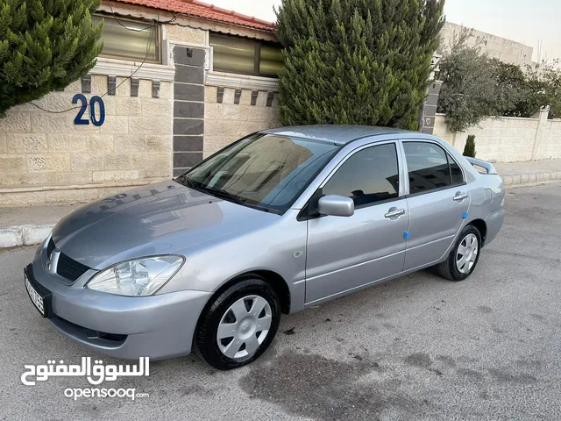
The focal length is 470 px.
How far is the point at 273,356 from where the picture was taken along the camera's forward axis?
3.30 meters

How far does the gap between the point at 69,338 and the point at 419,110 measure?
860 cm

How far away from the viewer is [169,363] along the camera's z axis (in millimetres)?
3143

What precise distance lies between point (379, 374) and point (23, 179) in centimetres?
574

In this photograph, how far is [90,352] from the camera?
3176 mm

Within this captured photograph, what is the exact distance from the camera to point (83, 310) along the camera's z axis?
106 inches

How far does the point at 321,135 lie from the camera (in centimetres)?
408

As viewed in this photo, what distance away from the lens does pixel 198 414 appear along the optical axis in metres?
2.66

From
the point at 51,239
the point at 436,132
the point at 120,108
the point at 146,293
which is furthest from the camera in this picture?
the point at 436,132

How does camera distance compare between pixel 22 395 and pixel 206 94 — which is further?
pixel 206 94

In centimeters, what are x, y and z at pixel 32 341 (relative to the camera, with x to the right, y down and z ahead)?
(-174, 92, 330)

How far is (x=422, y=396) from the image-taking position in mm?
2920

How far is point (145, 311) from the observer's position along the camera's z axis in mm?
2646

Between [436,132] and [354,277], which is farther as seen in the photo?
[436,132]

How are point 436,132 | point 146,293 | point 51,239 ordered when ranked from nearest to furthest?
1. point 146,293
2. point 51,239
3. point 436,132

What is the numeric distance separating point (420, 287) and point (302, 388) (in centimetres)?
220

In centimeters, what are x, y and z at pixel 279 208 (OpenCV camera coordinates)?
(-1, -2, 331)

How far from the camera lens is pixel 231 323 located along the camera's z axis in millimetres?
3004

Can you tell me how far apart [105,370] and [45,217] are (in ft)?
11.9

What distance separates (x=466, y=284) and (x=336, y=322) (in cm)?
177

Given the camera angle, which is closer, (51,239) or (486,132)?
(51,239)

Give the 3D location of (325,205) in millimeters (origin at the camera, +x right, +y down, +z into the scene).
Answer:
(310, -33, 3225)

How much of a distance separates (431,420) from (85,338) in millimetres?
2070
